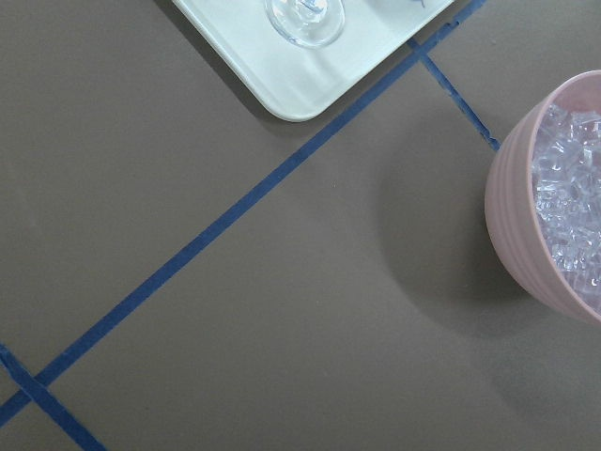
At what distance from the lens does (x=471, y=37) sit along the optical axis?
1.376 feet

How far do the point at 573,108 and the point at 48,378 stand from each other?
17.20 inches

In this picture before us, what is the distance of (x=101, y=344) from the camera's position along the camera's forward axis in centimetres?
28.6

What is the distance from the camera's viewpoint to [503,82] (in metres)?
0.423

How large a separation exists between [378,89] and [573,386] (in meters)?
0.318

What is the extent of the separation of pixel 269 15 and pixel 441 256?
0.804ft

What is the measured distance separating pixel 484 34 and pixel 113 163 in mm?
362

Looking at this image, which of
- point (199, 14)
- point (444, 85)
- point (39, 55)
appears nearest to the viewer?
point (39, 55)

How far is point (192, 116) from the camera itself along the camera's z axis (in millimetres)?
326

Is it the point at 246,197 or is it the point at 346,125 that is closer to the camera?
the point at 246,197

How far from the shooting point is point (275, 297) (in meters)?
0.324

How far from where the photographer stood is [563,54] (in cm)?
45.4

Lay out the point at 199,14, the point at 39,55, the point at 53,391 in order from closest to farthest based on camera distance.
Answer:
the point at 53,391 < the point at 39,55 < the point at 199,14

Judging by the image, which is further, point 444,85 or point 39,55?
point 444,85

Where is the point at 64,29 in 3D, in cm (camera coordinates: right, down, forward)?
(-16.8, -14.1, 30.8)

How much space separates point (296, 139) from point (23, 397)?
0.256m

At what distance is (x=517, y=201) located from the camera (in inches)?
12.09

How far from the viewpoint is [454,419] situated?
1.157 feet

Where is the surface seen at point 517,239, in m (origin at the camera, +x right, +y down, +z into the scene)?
(0.157, 0.008, 0.316)

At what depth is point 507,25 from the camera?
1.432 feet

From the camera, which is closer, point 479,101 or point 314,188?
point 314,188

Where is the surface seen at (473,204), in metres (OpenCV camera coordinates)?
(0.154, -0.021, 0.390)

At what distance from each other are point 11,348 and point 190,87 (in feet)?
0.698
